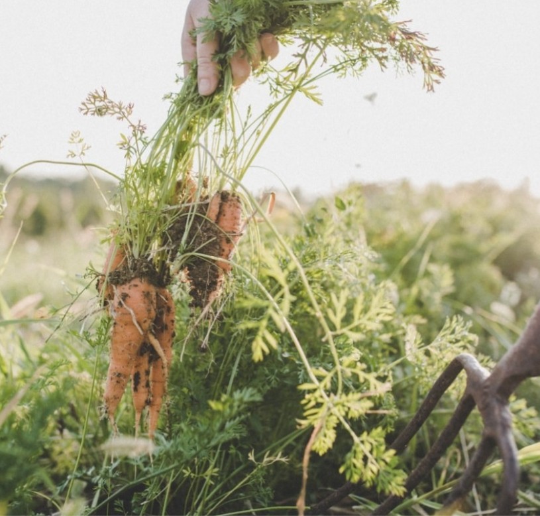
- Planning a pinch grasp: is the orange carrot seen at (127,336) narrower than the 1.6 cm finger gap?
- nope
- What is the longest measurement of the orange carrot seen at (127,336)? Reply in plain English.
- The estimate for the length of the orange carrot seen at (127,336) is 16.5 cm.
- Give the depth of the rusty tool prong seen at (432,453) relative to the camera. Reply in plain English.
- Seen from the camera, the rusty tool prong seen at (432,453) lies at a depth of 77.5 cm.
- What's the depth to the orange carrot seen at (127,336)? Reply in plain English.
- The distance from the camera to the orange carrot seen at (127,336) is 86.7 cm.
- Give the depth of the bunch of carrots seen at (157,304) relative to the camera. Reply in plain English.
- The bunch of carrots seen at (157,304) is at a depth of 87.8 cm.
